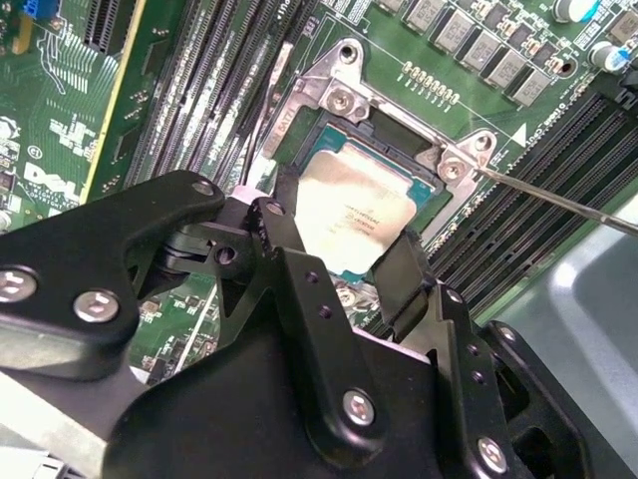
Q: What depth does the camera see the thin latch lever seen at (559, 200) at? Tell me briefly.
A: The camera is 10.6 centimeters from the thin latch lever seen at (559, 200).
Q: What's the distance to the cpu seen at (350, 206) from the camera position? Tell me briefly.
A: 14.6 centimeters from the camera.
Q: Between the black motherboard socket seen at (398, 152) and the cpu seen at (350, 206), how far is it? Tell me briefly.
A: About 2.6 centimeters apart.
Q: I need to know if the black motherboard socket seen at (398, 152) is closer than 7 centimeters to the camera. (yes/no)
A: no
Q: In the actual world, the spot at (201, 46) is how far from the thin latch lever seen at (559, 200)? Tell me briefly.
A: Close to 11.5 centimeters.
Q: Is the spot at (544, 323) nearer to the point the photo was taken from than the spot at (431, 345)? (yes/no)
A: no
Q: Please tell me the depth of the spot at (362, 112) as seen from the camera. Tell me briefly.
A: About 13.3 centimeters.
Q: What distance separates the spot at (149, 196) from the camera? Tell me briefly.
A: Somewhere near 9.1 centimeters.
